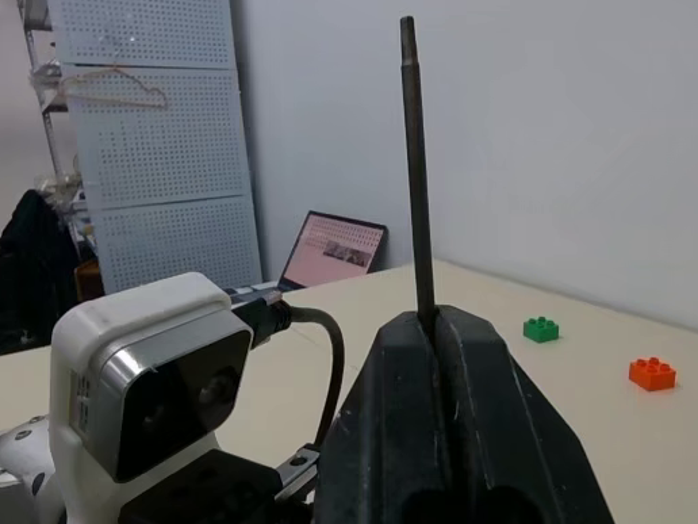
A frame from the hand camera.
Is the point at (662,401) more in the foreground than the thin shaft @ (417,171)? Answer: No.
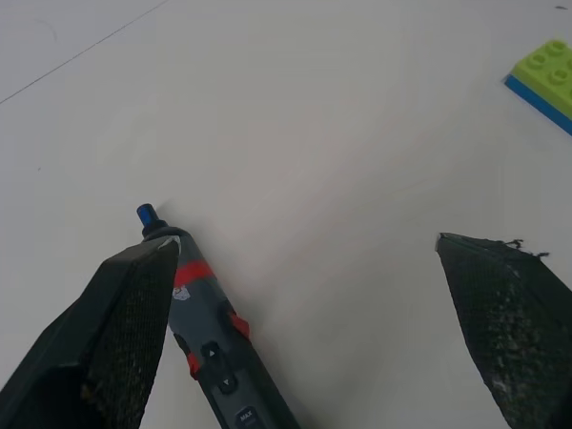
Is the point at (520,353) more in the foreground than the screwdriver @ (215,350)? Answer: Yes.
